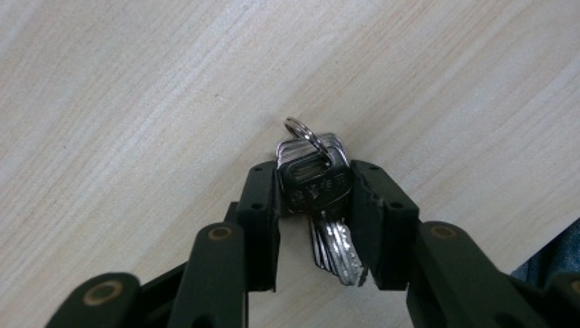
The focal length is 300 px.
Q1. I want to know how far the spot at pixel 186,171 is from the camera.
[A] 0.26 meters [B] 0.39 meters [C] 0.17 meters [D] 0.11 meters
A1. [D]

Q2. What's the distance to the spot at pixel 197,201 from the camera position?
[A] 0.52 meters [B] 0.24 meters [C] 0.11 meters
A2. [C]

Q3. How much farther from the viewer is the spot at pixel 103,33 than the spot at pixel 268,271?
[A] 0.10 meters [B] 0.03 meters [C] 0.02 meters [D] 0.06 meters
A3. [B]

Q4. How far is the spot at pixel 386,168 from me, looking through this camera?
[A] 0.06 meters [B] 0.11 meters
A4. [B]

